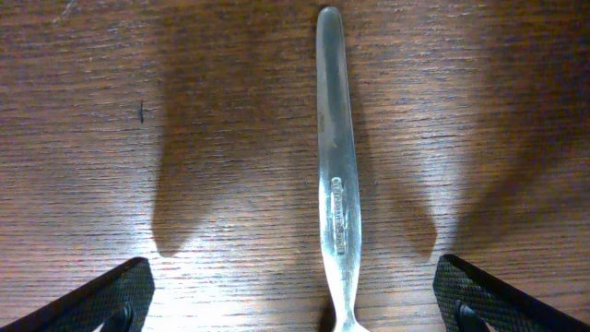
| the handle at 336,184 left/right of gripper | right |
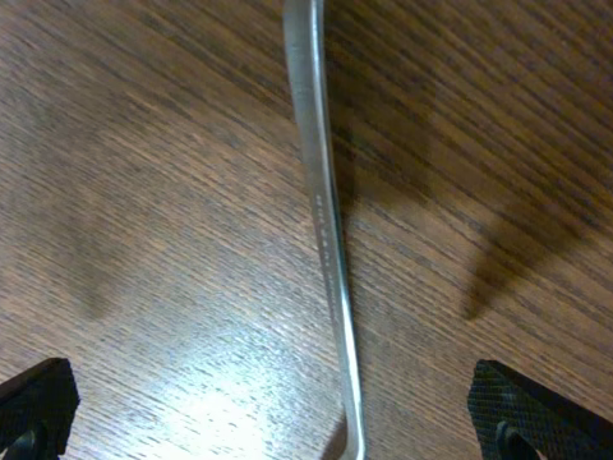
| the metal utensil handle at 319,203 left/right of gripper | right |
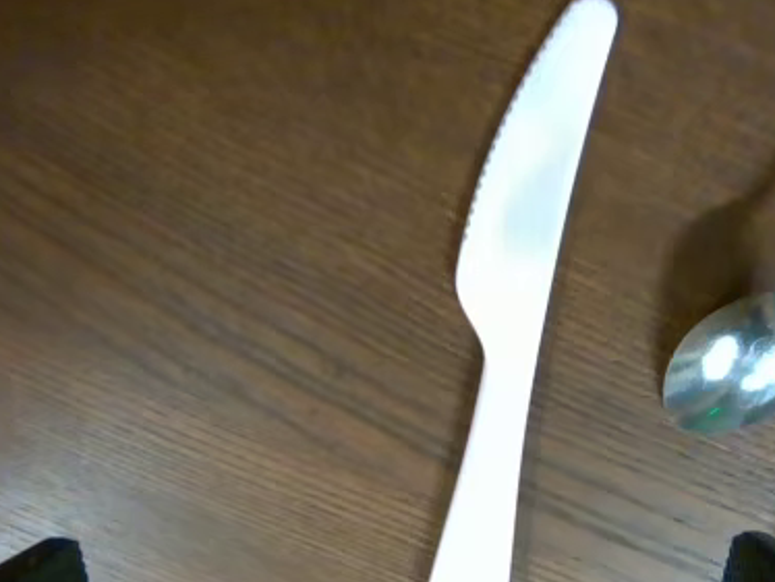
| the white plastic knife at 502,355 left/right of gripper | right |
